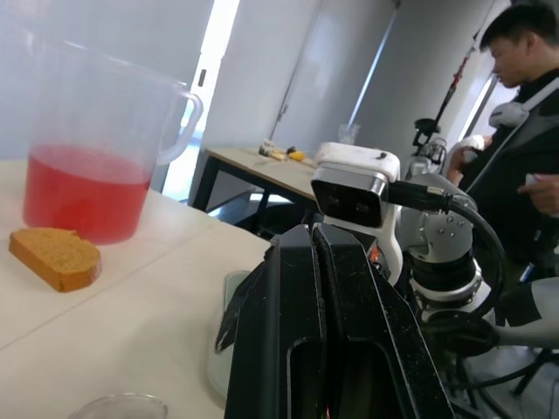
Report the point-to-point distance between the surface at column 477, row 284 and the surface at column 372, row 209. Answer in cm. 20.7 centimeters
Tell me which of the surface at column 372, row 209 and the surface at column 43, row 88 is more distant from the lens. the surface at column 43, row 88
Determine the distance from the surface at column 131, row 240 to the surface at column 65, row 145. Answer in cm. 17.3 centimeters
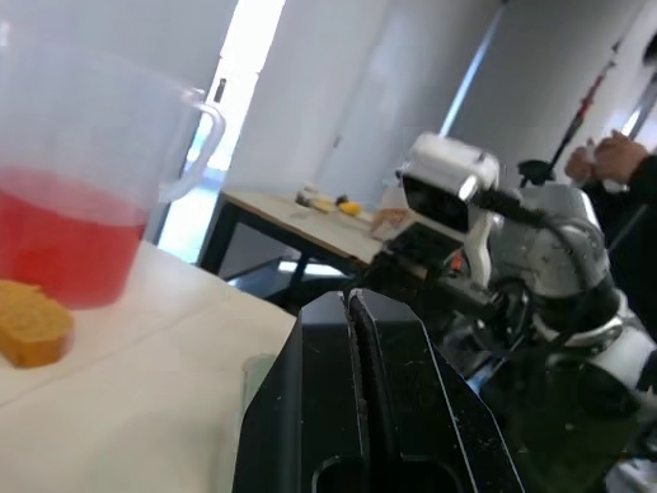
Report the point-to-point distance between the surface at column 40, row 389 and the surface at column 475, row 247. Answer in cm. 34.3 centimeters
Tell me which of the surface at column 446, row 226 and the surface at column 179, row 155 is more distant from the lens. the surface at column 179, row 155
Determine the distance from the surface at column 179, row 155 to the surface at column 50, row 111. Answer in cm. 14.8 centimeters
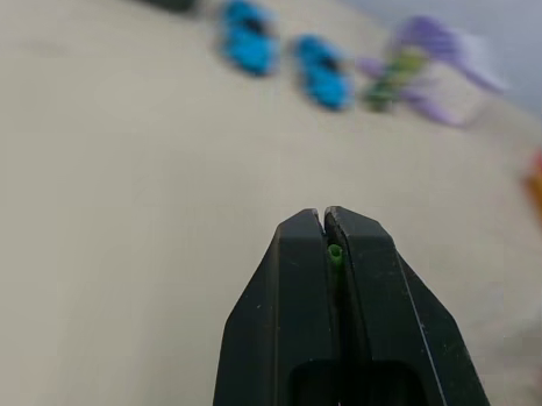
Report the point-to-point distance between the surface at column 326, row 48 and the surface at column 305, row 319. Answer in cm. 40.5 centimeters
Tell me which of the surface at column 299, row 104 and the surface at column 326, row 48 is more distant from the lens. the surface at column 326, row 48
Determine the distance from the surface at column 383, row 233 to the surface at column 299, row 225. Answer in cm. 1.5 centimeters
